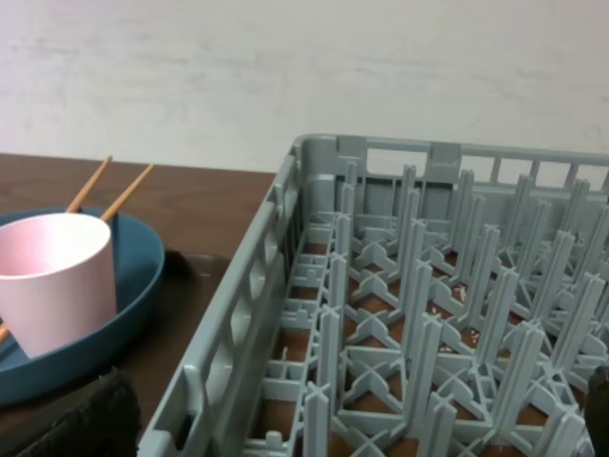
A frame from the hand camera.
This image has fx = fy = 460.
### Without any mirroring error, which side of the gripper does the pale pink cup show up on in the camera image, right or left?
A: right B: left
B: left

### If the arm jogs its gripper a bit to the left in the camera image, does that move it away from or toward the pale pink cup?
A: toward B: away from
A: toward

